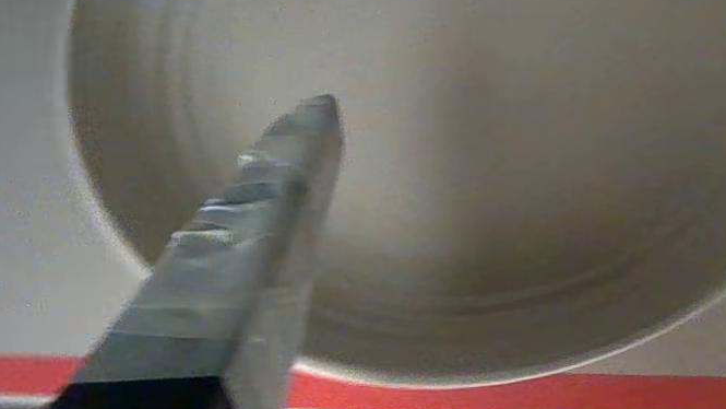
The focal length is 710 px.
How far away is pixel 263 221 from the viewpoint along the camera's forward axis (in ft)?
0.33

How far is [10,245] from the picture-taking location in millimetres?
215

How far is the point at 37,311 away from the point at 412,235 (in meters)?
0.10

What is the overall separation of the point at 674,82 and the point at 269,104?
110 millimetres

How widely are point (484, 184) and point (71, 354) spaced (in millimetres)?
113

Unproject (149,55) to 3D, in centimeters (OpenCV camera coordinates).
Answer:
(-5.8, -4.1, 20.5)

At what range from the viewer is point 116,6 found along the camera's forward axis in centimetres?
20.3

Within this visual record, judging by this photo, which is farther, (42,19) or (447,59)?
(42,19)

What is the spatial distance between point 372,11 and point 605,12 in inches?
2.66

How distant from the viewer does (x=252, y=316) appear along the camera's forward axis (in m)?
0.09

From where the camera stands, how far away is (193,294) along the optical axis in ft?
0.29

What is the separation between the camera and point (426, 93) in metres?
0.19

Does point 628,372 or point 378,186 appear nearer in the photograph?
point 628,372

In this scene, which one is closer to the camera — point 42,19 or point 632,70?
point 632,70

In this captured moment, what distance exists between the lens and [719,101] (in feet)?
0.53

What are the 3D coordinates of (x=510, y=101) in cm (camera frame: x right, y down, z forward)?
(3.9, -2.7, 18.4)

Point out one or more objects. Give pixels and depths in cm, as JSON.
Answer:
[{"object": "dish", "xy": [488, 51], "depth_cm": 19.1}]

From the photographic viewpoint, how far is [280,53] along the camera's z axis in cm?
20.7
